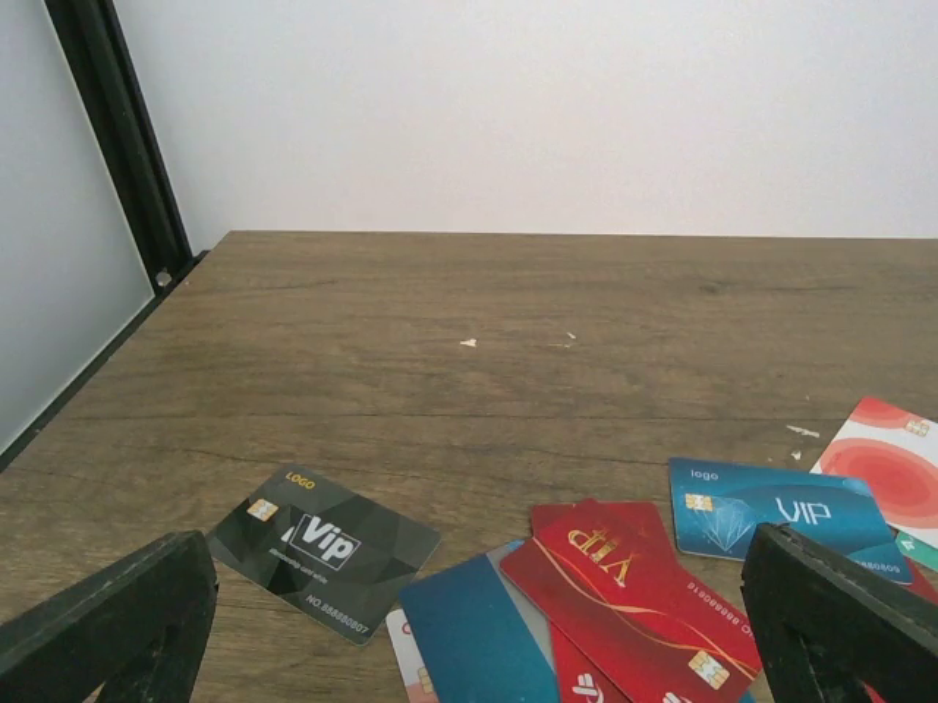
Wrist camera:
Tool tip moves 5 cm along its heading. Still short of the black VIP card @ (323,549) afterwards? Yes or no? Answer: Yes
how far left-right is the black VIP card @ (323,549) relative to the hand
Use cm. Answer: My estimate is 6.2 cm to the left.
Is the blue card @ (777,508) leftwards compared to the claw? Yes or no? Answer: No
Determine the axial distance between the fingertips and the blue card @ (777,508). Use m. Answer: Around 0.121 m forward.
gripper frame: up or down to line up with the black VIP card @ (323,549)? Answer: Go down.
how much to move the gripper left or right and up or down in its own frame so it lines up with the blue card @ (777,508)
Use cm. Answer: Move the gripper 12.8 cm to the right and 8.9 cm down.
